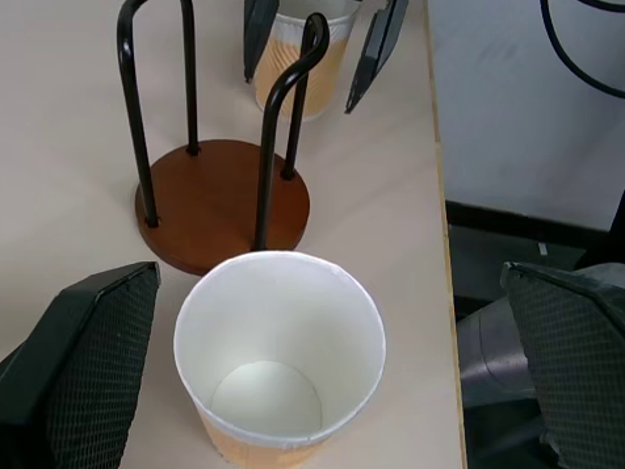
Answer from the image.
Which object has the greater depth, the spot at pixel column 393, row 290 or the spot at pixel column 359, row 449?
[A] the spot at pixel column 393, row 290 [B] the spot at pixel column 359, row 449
A
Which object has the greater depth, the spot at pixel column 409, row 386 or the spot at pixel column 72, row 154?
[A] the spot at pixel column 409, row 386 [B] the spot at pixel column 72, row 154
B
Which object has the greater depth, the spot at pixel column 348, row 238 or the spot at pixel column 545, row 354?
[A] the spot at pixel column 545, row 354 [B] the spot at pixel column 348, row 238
B
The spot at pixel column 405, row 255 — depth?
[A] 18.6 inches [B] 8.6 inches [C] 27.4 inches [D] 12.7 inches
D
